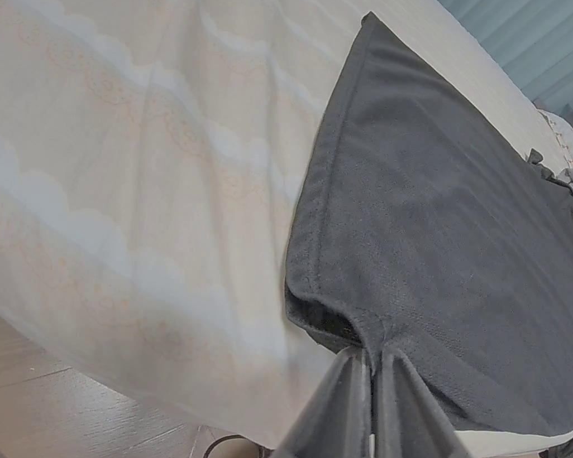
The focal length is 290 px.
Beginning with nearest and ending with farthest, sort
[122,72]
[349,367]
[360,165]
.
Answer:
[349,367], [122,72], [360,165]

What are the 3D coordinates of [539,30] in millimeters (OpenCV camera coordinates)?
(1306, -1093, 944)

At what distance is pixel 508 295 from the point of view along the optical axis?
0.20 m

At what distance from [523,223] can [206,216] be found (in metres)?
0.35

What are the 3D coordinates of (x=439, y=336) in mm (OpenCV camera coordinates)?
(85, 65, 147)

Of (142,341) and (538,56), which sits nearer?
(142,341)

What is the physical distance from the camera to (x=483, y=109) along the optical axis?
0.41 meters

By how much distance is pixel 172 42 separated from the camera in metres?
0.14

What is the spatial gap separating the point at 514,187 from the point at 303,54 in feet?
1.05

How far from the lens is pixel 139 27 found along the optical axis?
0.14m

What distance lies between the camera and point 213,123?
147 mm

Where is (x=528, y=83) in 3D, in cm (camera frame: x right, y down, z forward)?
(140.7, -88.3, 120.1)

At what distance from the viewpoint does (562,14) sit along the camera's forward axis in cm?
81.0

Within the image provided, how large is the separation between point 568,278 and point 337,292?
16.71 inches

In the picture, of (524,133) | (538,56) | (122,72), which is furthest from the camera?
(538,56)

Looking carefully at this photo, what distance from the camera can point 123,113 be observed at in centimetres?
12.6

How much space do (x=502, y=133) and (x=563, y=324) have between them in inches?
14.27

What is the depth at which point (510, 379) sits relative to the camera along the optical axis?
0.16 metres

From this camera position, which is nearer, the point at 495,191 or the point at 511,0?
the point at 495,191

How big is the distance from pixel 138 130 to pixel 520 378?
300 mm

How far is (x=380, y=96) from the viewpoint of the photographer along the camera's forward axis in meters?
0.23

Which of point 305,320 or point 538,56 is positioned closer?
point 305,320

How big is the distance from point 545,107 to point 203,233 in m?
2.15
